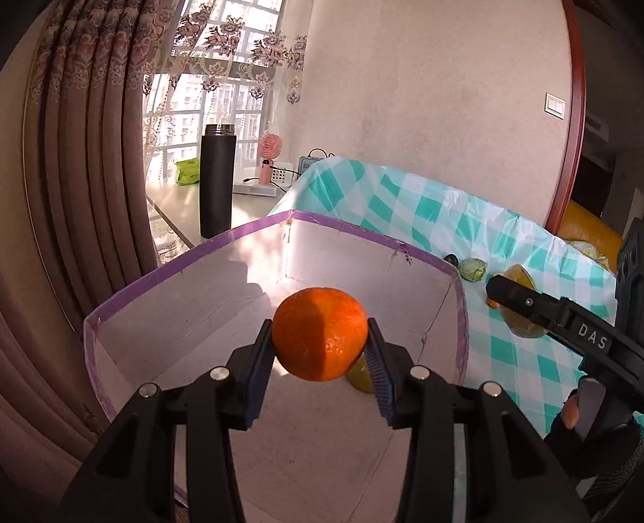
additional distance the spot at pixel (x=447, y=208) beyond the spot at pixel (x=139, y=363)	369 mm
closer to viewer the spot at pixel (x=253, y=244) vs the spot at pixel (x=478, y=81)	the spot at pixel (x=253, y=244)
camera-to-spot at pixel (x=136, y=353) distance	183 mm
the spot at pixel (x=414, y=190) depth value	590 mm
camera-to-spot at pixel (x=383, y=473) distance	163 mm
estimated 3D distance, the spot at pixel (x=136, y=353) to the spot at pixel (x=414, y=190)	642 mm
